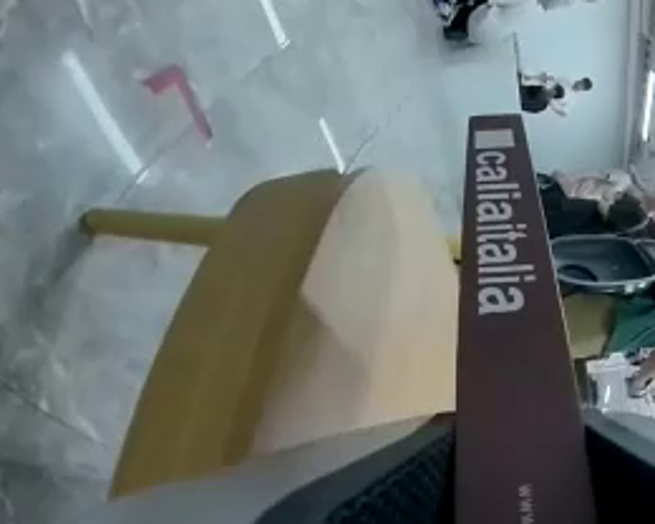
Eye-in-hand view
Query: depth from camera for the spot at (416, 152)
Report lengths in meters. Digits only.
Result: 1.90
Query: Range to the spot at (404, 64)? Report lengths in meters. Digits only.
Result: 1.80
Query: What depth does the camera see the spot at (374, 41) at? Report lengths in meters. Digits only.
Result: 1.45
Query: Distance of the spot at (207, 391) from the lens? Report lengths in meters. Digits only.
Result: 0.22
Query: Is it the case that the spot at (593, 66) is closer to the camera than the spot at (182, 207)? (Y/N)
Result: N
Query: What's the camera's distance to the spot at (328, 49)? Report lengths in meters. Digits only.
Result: 1.15
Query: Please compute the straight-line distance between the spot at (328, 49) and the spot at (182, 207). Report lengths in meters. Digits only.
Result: 0.75
